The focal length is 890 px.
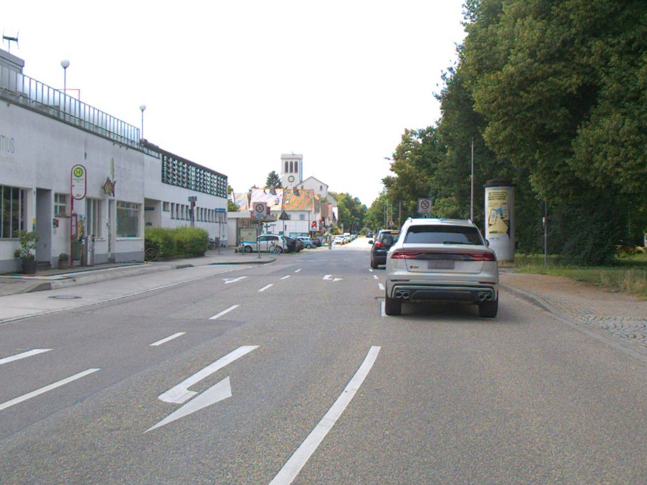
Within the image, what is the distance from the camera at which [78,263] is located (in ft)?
109

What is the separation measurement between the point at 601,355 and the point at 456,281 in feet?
12.8

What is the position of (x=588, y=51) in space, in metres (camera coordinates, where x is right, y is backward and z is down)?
(6.86, -22.61, -4.71)

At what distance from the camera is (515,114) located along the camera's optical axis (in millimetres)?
23424

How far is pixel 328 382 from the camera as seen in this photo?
845 cm

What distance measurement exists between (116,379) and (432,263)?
21.4 ft

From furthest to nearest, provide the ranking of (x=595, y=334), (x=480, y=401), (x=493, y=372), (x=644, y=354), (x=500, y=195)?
(x=500, y=195) → (x=595, y=334) → (x=644, y=354) → (x=493, y=372) → (x=480, y=401)

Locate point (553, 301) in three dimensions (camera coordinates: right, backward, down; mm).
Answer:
(4726, -18092, 1153)

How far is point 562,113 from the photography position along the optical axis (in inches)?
912

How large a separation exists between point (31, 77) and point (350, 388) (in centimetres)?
2382

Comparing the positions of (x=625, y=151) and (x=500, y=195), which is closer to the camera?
(x=625, y=151)

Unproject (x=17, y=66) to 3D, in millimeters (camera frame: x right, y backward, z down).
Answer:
(-11404, -33340, -6276)

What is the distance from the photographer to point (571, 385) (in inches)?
337

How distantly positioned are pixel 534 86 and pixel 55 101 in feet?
55.9

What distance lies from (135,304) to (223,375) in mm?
10974

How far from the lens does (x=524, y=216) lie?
50104 mm

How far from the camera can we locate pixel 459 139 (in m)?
47.1

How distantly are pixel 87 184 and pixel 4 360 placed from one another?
24124 mm

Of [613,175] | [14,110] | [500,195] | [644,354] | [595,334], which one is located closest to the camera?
[644,354]

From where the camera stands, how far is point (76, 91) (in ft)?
111

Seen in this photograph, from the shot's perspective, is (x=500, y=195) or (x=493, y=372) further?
(x=500, y=195)

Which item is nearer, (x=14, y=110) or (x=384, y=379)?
(x=384, y=379)

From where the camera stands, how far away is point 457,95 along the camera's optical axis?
1687 inches
